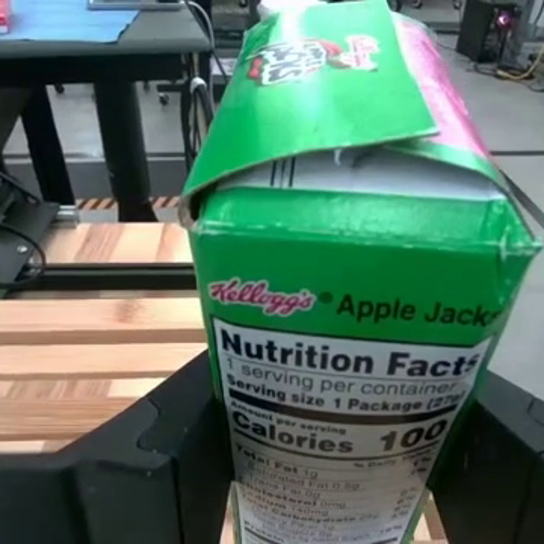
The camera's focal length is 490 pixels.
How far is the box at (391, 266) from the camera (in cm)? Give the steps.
Actual size ≈ 4.1 cm
Opposite edges: (202, 301), (536, 241)
Apparent size = √((536 - 202)² + (301 - 241)²) = 339 px
Depth = focal length · actual size / apparent size = 490 · 4.1 / 339 = 5.9 cm
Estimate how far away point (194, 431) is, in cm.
6.7
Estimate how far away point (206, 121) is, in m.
1.166
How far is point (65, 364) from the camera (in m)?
0.187
